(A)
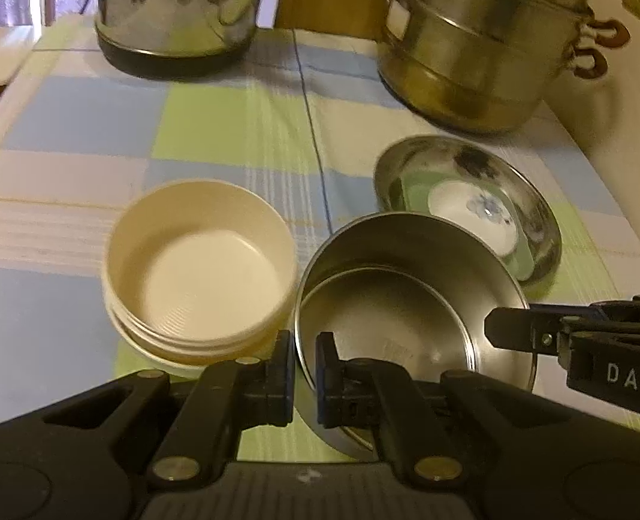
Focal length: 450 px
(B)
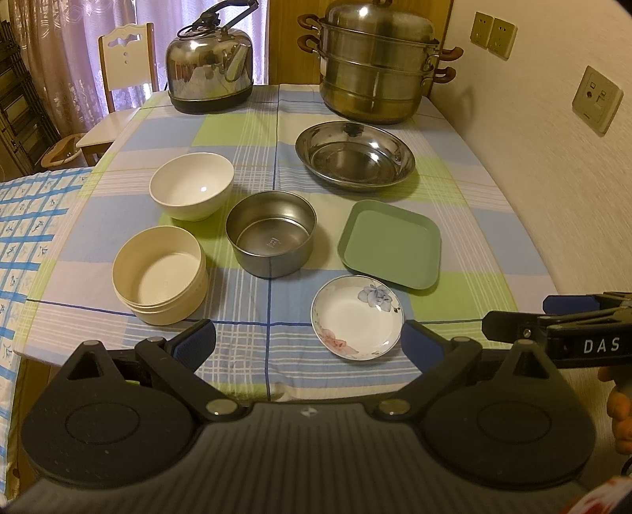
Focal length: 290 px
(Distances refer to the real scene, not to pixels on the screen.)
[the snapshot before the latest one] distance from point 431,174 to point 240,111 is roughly 0.23 m
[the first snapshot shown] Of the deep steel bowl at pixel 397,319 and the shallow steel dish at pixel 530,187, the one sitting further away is the shallow steel dish.
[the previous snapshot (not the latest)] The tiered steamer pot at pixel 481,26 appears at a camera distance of 0.44 m.
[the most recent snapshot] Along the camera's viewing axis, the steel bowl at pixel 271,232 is 0.40 m out.
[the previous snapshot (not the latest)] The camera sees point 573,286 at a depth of 0.43 m.
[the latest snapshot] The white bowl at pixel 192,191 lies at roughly 0.41 m from the camera.
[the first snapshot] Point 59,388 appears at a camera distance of 0.26 m.
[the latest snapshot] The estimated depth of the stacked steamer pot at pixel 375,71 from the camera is 0.51 m.
